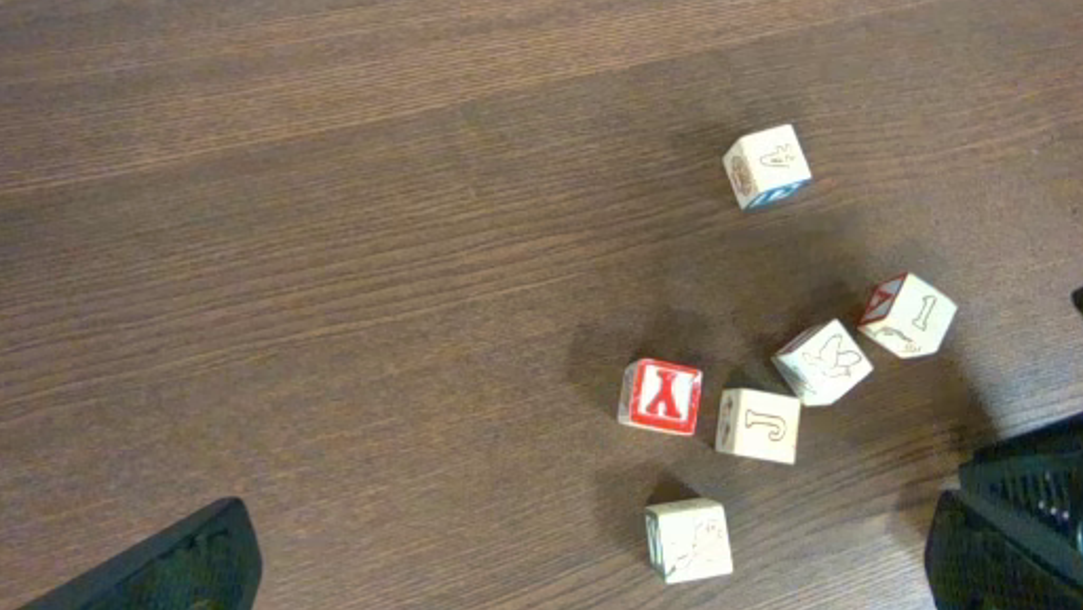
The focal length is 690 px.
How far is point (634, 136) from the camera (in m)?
0.37
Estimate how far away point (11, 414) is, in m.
0.30
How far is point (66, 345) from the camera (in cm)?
31.0
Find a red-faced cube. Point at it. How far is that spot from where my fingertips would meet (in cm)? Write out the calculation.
Where the fingertips would meet: at (591, 533), depth ≈ 9.5 cm
Red-faced cube: at (659, 397), depth ≈ 31.2 cm
Forward = object depth - fingertip depth = 31.2 - 9.5 = 21.7 cm
Right of the fingertips ≈ 2.9 cm
Down from the fingertips ≈ 1.5 cm
Straight-line distance = √(forward² + right² + down²) = √(21.7² + 2.9² + 1.5²) = 21.9 cm
